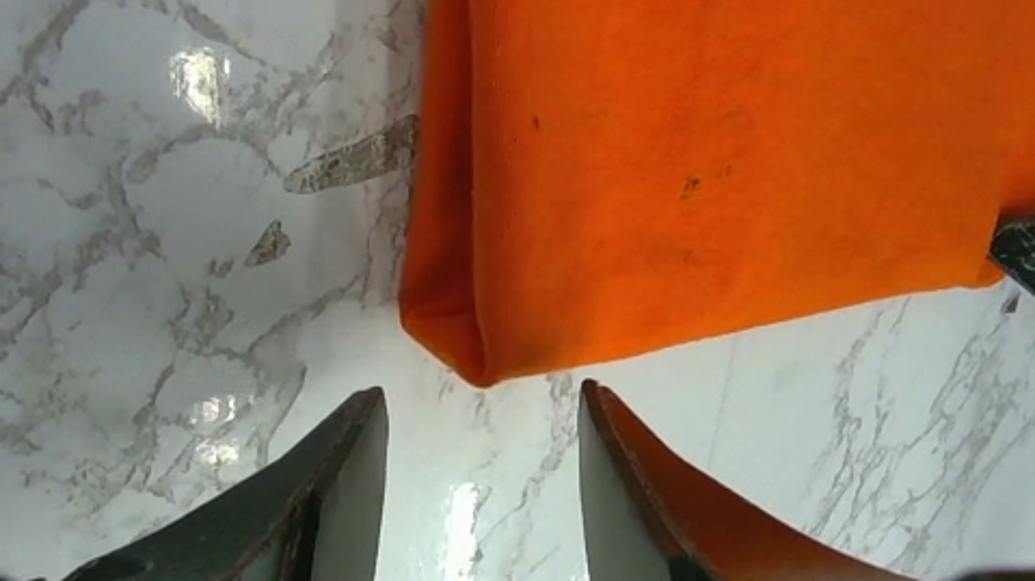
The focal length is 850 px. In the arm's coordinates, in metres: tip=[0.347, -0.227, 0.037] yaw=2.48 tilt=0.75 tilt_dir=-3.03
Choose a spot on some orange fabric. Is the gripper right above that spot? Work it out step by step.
Orange fabric: at (770, 33)
Spot straight below the gripper: (451, 387)
Error right in the image ≈ 0.072 m
Error up in the image ≈ 0.060 m
Image right, in the arm's axes = (cos(yaw), sin(yaw)) = (cos(2.48), sin(2.48)) = (-0.789, 0.614)
Image up, in the arm's axes = (-sin(yaw), cos(yaw)) = (-0.614, -0.789)
Move = error right × image right + error up × image up = 0.072 × (-0.789, 0.614) + 0.060 × (-0.614, -0.789) = (-0.094, -0.003) m
Target = tip + move = (0.347, -0.227) + (-0.094, -0.003) = (0.253, -0.230) m
Distance to move = √((-0.094)² + (-0.003)²) = 0.094 m
Lined up (within 0.02 m)? 0.094 ≥ 0.02, so no
